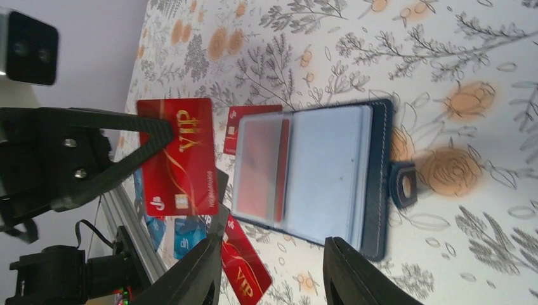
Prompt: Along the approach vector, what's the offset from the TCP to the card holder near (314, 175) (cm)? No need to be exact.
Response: 10

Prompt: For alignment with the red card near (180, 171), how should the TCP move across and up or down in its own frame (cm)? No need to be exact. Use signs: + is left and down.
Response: 7, 2

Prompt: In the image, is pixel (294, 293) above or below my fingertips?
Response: below

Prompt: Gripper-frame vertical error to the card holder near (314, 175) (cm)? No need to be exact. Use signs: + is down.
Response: 3

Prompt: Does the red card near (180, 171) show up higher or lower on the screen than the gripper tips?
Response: higher

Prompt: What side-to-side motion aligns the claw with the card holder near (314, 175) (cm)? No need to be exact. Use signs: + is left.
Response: -3

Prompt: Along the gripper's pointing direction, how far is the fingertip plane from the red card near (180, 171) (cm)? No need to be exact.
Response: 10

